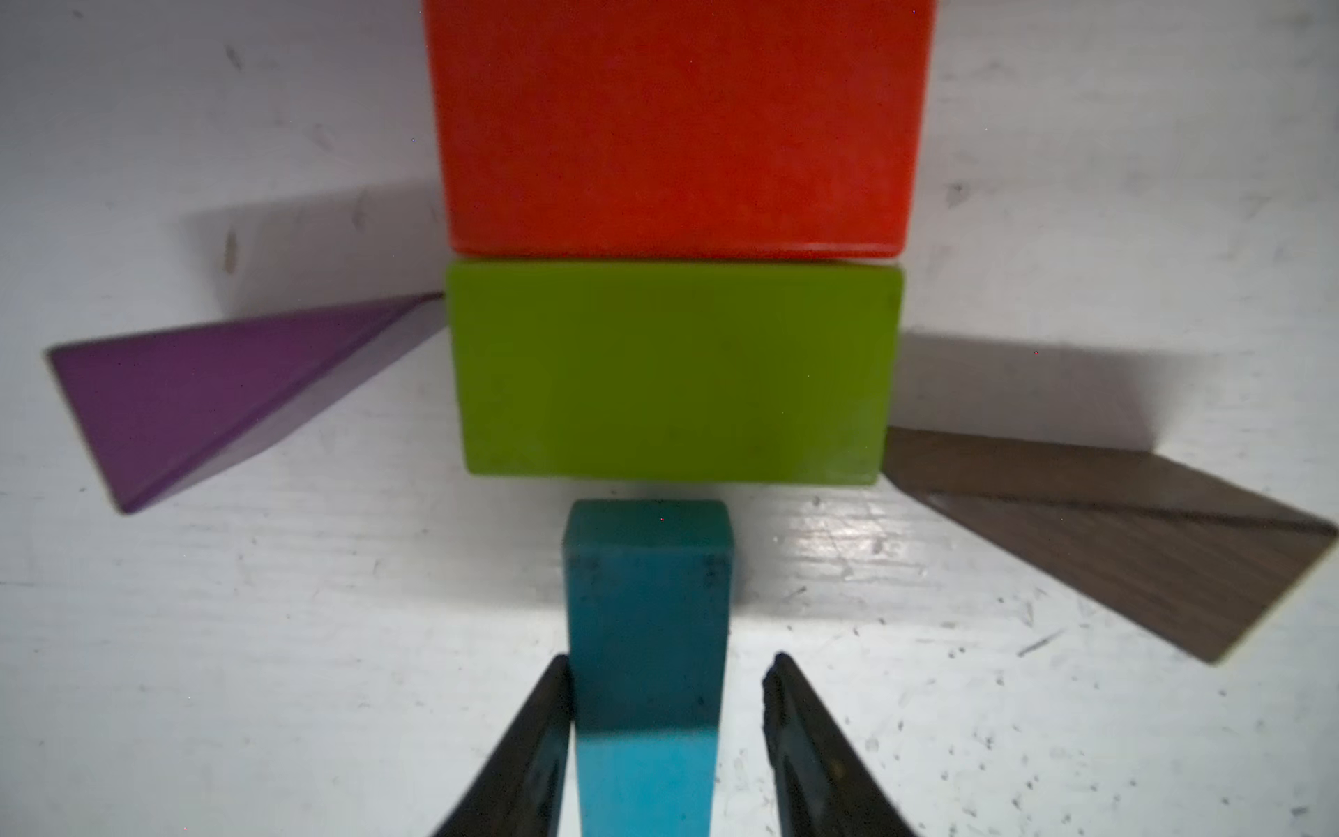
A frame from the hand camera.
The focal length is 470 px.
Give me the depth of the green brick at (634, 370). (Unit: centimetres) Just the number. 6.5
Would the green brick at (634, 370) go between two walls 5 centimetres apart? yep
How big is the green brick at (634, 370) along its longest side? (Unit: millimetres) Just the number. 60
